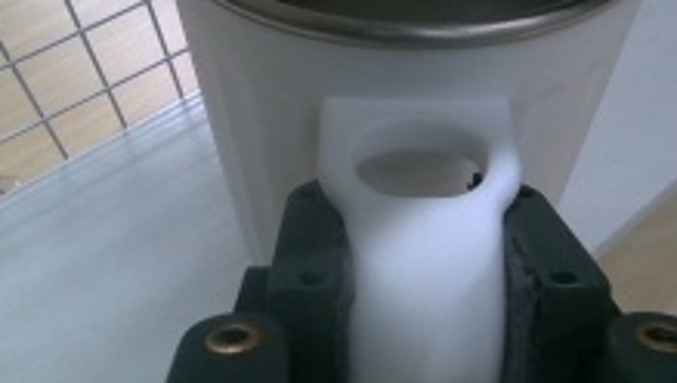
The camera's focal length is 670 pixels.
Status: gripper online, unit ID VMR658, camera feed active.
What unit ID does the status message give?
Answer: The unit ID is VMR658.
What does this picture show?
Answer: A dark gripper holds a smooth white piece with an oval hole in front of a pale container with a metallic rim, with a wire grid in the background.
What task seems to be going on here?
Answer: The gripper seems to be holding or moving a white piece at the side of a pale container.
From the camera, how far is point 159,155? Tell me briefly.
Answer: The camera is 24.8 cm from point 159,155.
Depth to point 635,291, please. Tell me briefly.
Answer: I'd estimate 21.1 cm.
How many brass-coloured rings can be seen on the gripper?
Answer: There are two brass-coloured rings.
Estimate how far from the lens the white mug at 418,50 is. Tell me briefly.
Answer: Estimated at 8.9 cm.
